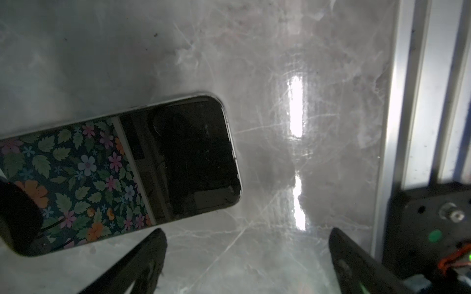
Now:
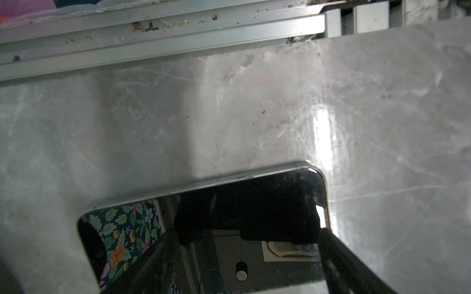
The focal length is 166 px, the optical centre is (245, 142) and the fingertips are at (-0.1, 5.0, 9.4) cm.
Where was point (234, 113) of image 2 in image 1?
[123, 36]
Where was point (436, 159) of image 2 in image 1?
[332, 88]
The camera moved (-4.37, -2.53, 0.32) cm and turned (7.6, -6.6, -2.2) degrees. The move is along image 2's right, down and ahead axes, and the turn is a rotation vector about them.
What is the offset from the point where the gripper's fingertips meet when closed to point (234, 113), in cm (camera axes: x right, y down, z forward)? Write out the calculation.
Match in image 1: (123, 36)
Lens distortion: small
Corrected for the turn = (123, 36) rotated by (-7.6, 6.6, 2.2) degrees = (160, 67)
Shift in x = 160 - 234 = -74 px
Pixels from centre = 160 - 245 = -85 px
Depth = (focal length * move right - pixels from centre * move ahead) / shift = (166 * (-4.37) - (-85) * 0.32) / (-74) = (-725.42 - (-27.2)) / (-74) = -698.22 / (-74) = 9.4 cm
Right of the camera = (x - centre x) * depth / focal length = (234 - 245) * 9.4 / 166 = -0.6 cm
Down from the camera = (y - centre y) * depth / focal length = (113 - 142) * 9.4 / 166 = -1.6 cm
Offset = (right, down, depth) - fingertips = (-0.6, -1.6, 9.4) - (-0.1, 5.0, 9.4) = (-0.5, -6.6, 0.0) cm
If I closed now, would that point be between the fingertips? no
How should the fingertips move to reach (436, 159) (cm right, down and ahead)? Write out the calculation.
Match in image 1: (332, 88)
Lens distortion: small
Corrected for the turn = (332, 88) rotated by (-7.6, 6.6, 2.2) degrees = (356, 112)
Shift in x = 356 - 436 = -80 px
Pixels from centre = 356 - 245 = 111 px
Depth = (focal length * move right - pixels from centre * move ahead) / shift = (166 * (-4.37) - 111 * 0.32) / (-80) = (-725.42 - 35.52) / (-80) = -760.94 / (-80) = 9.5 cm
Right of the camera = (x - centre x) * depth / focal length = (436 - 245) * 9.5 / 166 = 10.9 cm
Down from the camera = (y - centre y) * depth / focal length = (159 - 142) * 9.5 / 166 = 1.0 cm
Offset = (right, down, depth) - fingertips = (10.9, 1.0, 9.5) - (-0.1, 5.0, 9.4) = (11.0, -4.0, 0.1) cm
If I closed now, would that point be between the fingertips? no
